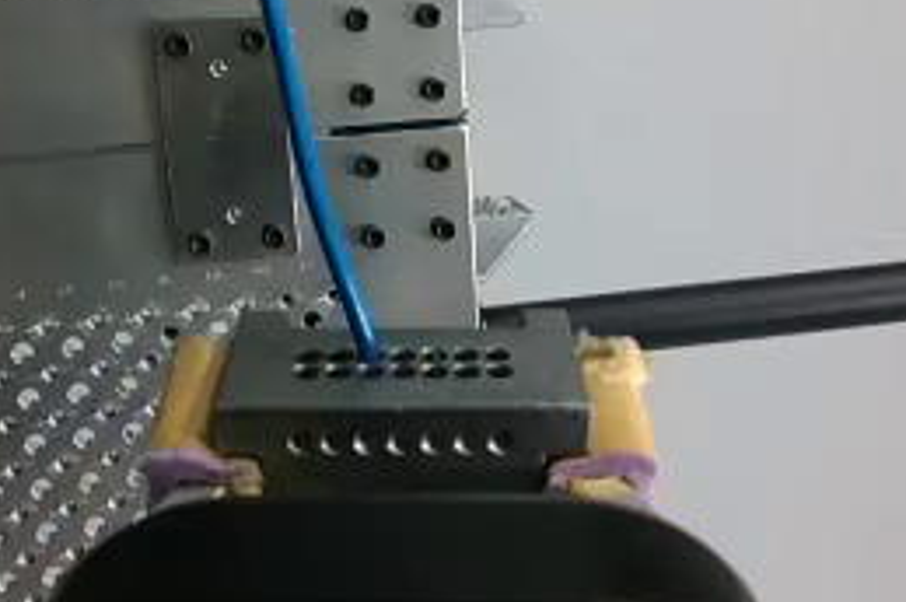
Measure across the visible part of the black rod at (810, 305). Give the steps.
Actual size ≈ 2.8 cm
Opposite edges: (807, 276), (814, 331)
Size in the image = √((814 - 807)² + (331 - 276)²) = 55 px
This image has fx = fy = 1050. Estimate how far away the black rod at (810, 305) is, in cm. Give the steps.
Distance from the camera = focal length · actual size / size in the image = 1050 · 2.8 / 55 = 53.5 cm
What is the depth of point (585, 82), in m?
0.48
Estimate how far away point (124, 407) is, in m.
0.44
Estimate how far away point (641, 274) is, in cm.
50.6
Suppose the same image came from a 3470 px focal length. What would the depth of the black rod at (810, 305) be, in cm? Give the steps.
Distance from the camera = focal length · actual size / size in the image = 3470 · 2.8 / 55 = 176.7 cm
